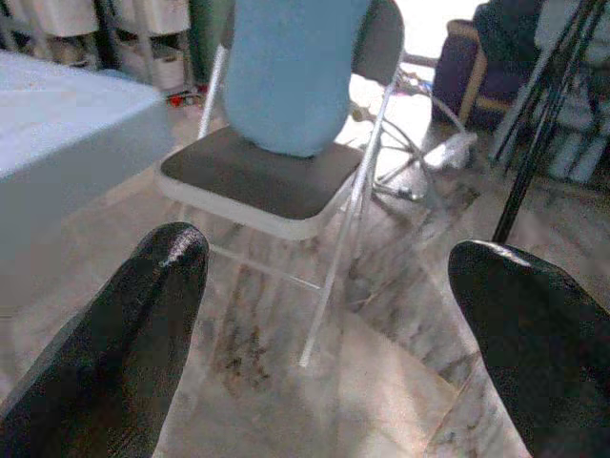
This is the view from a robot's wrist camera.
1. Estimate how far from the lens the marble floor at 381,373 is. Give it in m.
0.86 metres
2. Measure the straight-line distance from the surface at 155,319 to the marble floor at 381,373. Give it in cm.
87 centimetres
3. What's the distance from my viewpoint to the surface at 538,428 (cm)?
7 centimetres
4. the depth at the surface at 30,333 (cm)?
85 centimetres
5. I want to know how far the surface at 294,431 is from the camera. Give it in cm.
75 centimetres
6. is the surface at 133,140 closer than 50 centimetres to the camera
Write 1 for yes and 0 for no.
1
